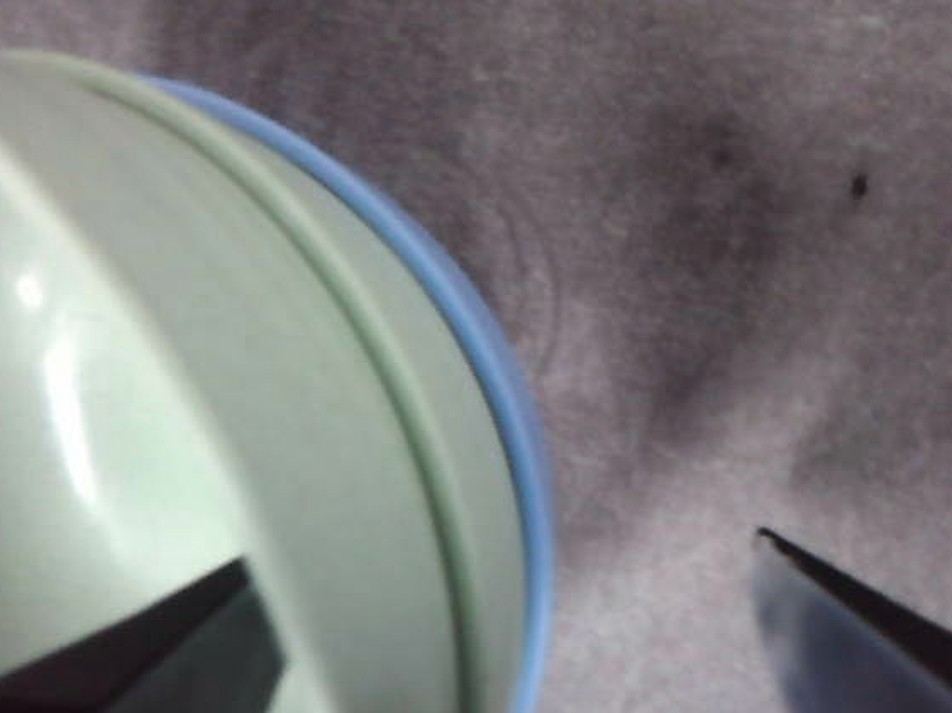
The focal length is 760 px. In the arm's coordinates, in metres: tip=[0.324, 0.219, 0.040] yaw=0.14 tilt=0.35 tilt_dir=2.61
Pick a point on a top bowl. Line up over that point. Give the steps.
Top bowl: pixel (146, 419)
Going straight down, the gripper lands at: (529, 548)
Gap right in the image ≈ -0.083 m
Gap up in the image ≈ 0.017 m
Image right, in the arm's axes = (cos(yaw), sin(yaw)) = (cos(0.14), sin(0.14)) = (0.990, 0.140)
Image up, in the arm's axes = (-sin(yaw), cos(yaw)) = (-0.140, 0.990)
Move = gap right × image right + gap up × image up = -0.083 × (0.990, 0.140) + 0.017 × (-0.140, 0.990) = (-0.085, 0.005) m
New position = tip + move = (0.324, 0.219) + (-0.085, 0.005) = (0.239, 0.224) m
Length of the move = √((-0.085)² + 0.005²) = 0.085 m
Lined up before the move (within 0.02 m)? 0.085 ≥ 0.02, so no
